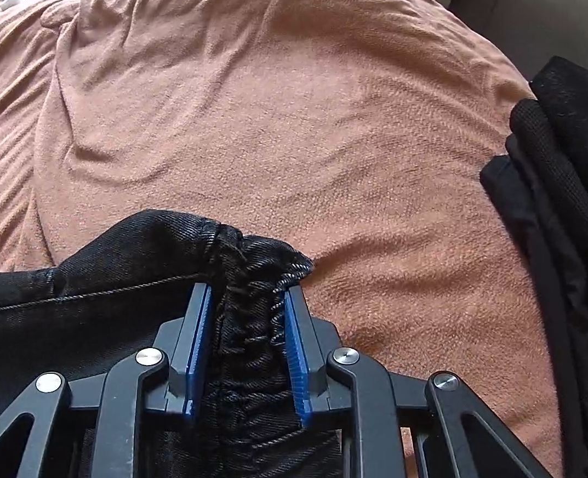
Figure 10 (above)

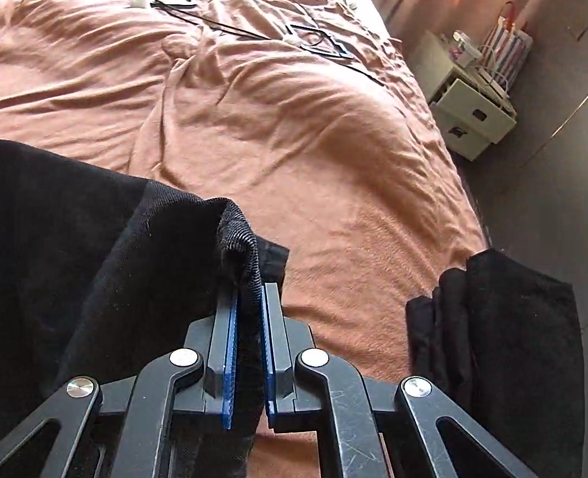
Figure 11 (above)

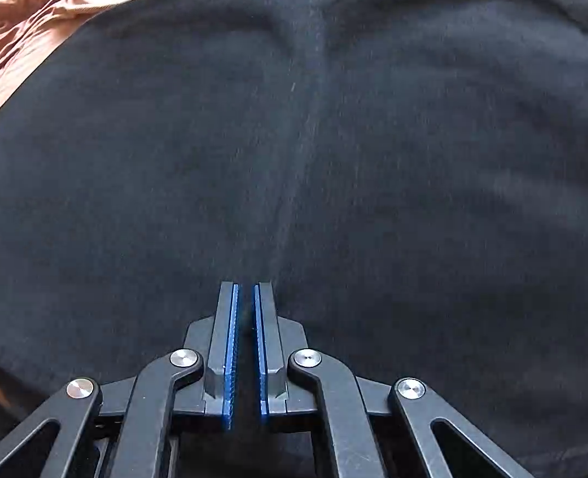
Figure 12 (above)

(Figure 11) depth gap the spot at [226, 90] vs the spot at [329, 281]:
1.9 inches
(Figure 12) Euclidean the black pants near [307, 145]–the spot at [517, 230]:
3.9 inches
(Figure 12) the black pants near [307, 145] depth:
5.9 inches
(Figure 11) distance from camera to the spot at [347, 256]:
10.7 inches
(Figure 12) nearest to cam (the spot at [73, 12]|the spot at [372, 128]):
The spot at [372, 128]
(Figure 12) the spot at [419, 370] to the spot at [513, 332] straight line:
1.5 inches
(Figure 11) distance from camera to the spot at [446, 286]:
11.3 inches
